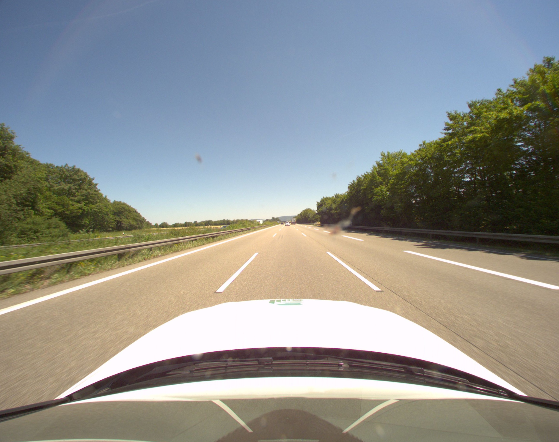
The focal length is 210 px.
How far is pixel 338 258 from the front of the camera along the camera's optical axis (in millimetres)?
8446

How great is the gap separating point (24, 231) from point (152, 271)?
33481 millimetres

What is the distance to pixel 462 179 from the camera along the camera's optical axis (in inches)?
687

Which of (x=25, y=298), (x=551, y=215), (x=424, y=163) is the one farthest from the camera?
(x=424, y=163)

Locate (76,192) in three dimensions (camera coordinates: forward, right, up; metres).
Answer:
(51.87, -51.42, 6.76)

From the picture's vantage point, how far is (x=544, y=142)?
1016 centimetres

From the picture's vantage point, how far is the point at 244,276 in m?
5.93

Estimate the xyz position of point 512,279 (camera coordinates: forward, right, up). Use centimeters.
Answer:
(513, 561, -146)

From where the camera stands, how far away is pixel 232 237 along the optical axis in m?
22.0

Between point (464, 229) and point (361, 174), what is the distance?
60.7ft

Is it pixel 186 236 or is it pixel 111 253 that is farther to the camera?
pixel 186 236

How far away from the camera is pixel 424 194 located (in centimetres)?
2089

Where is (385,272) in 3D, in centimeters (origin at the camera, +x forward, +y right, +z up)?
(611, 297, -152)

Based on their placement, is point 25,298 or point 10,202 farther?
point 10,202

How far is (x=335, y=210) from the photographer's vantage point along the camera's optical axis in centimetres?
4935

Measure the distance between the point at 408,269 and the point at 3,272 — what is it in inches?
414

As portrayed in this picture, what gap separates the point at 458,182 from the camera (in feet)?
51.7

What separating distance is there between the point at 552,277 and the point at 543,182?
8.90 m

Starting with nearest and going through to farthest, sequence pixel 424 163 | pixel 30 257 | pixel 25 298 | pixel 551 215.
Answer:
1. pixel 25 298
2. pixel 30 257
3. pixel 551 215
4. pixel 424 163

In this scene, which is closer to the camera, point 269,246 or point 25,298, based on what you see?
point 25,298

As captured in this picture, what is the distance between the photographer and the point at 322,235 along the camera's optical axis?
2250 centimetres

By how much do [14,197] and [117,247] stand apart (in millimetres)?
32442

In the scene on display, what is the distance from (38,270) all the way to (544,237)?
59.9ft
